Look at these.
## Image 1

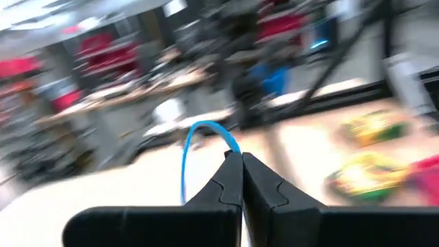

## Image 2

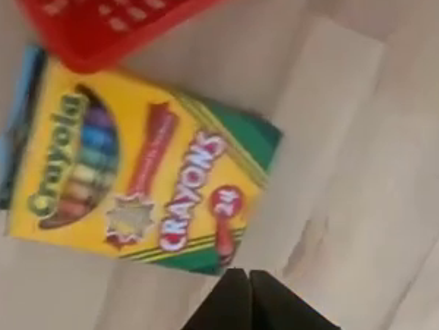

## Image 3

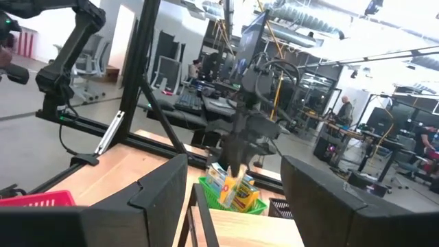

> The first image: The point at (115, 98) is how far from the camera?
196 cm
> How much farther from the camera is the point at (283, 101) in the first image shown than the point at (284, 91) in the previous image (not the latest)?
48 cm
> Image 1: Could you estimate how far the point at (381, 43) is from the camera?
52 cm
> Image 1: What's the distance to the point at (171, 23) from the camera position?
370 cm
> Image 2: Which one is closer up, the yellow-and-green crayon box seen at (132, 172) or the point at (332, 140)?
The yellow-and-green crayon box seen at (132, 172)
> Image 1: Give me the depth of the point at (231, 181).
7 cm
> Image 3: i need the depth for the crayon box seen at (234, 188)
49 cm
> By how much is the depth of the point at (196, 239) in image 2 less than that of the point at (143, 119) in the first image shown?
291 cm
